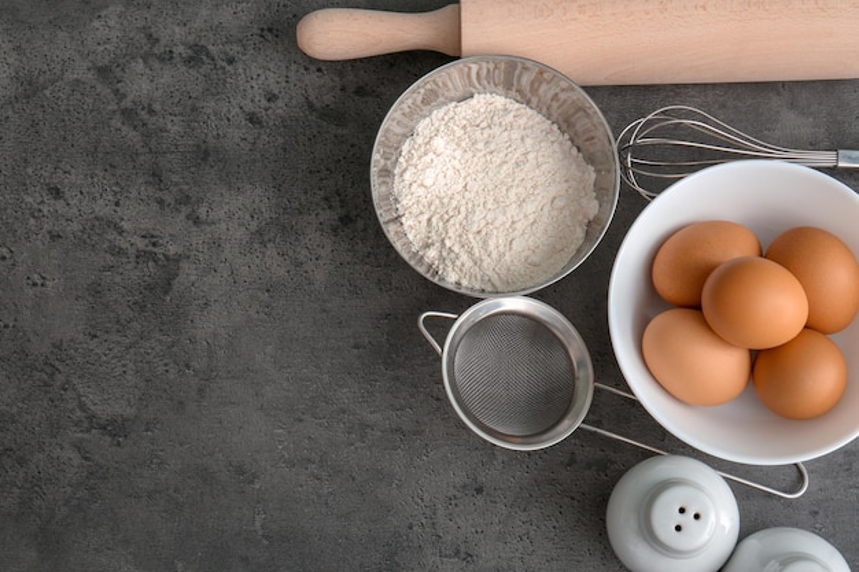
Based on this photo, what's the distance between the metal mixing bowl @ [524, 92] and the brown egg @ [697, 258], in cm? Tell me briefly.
14.2 centimeters
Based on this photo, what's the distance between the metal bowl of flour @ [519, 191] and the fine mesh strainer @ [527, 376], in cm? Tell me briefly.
10.7 centimeters
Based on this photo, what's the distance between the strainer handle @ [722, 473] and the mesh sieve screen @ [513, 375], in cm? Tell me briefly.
12.9 centimeters
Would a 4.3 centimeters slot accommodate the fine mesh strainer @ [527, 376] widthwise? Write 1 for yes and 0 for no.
0
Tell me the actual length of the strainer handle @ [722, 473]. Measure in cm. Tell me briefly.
About 13.0 centimeters, I think.
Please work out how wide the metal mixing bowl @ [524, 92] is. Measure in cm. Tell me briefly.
13.3 centimeters wide.
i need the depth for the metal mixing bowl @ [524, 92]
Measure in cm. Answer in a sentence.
It's roughly 70.1 centimeters from the lens.
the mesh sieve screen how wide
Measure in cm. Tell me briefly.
Somewhere near 7.3 centimeters.
